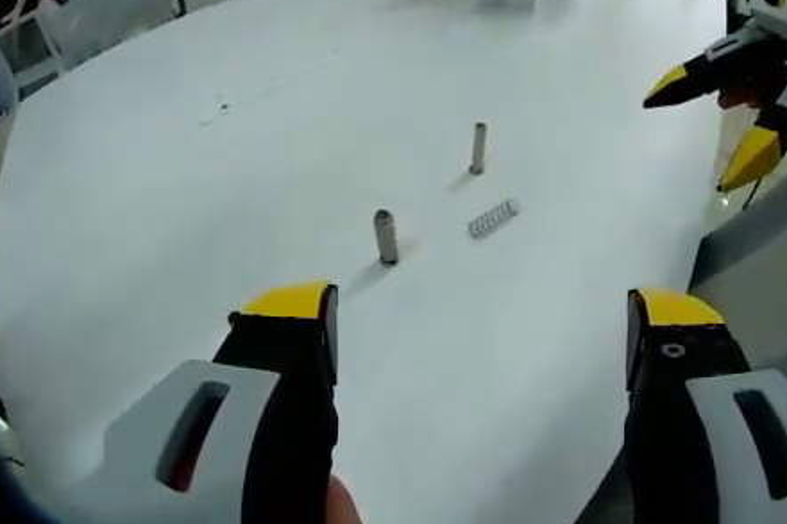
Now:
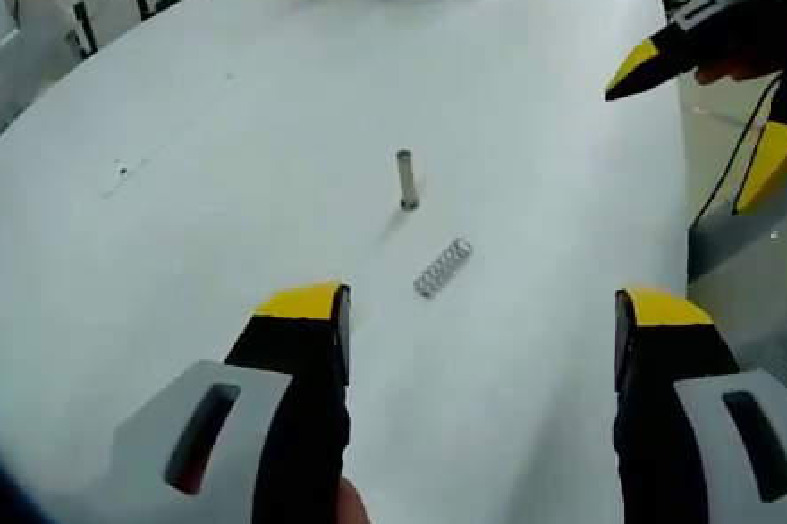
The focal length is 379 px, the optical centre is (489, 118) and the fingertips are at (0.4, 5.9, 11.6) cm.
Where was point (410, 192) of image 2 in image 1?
[479, 161]
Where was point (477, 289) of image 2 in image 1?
[519, 240]
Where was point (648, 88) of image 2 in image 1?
[677, 103]
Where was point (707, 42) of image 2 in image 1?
[726, 71]
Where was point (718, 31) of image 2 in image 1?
[736, 63]
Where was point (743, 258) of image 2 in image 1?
[745, 265]
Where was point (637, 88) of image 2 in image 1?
[669, 101]
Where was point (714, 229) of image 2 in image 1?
[722, 236]
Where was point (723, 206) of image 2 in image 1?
[735, 217]
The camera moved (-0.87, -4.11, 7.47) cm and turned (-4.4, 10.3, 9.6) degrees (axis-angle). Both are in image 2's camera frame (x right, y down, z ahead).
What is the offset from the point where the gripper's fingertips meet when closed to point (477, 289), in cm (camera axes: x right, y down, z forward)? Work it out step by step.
Match in image 1: (519, 240)
Lens distortion: too large to triangulate
Estimated depth ≈ 25.2 cm
Right of the camera ≈ -0.9 cm
Down from the camera ≈ 12.2 cm
Offset = (right, down, depth) − fingertips = (-0.9, 12.2, 25.2) − (0.4, 5.9, 11.6) = (-1.3, 6.3, 13.6) cm
Between the fingers? no
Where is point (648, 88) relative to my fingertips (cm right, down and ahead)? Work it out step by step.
Match in image 1: (677, 103)
Lens distortion: too large to triangulate
Estimated depth ≈ 23.1 cm
Right of the camera ≈ 10.3 cm
Down from the camera ≈ -2.0 cm
Offset = (right, down, depth) − fingertips = (10.3, -2.0, 23.1) − (0.4, 5.9, 11.6) = (9.9, -7.9, 11.5) cm
Between the fingers? no
